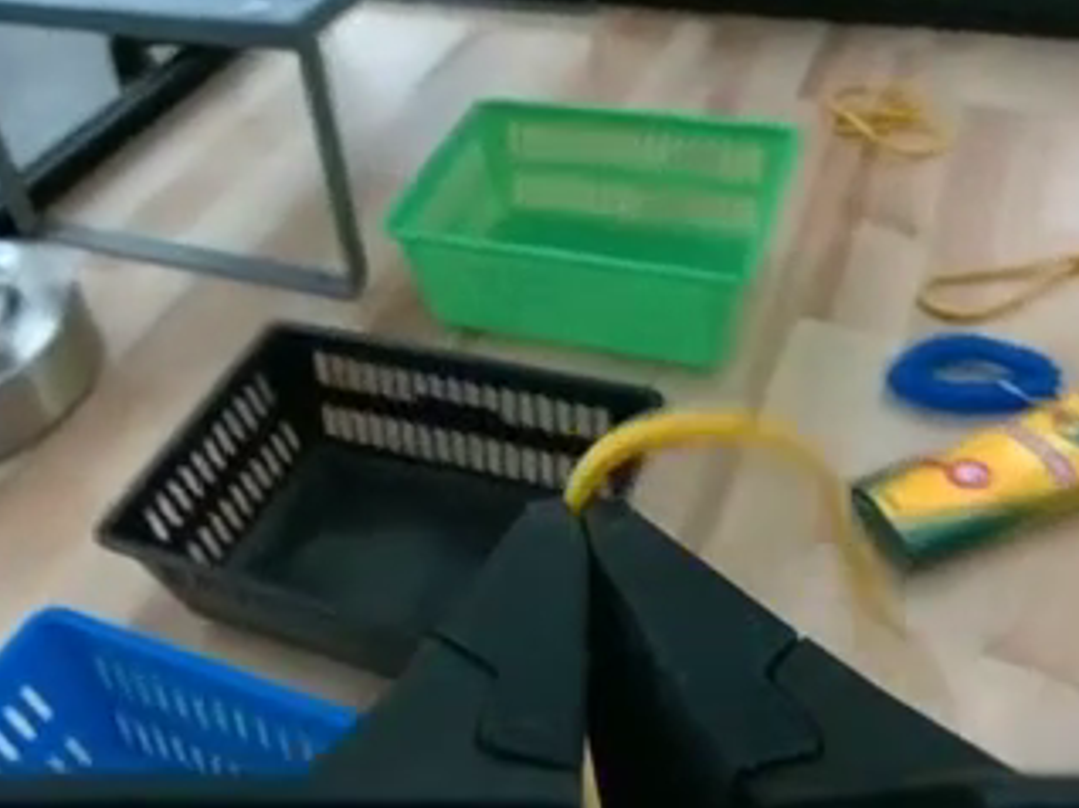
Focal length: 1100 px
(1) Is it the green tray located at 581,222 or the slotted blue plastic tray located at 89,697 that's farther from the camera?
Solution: green tray
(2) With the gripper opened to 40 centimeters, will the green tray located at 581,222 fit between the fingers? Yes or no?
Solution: yes
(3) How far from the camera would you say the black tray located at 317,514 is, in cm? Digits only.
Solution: 40.6
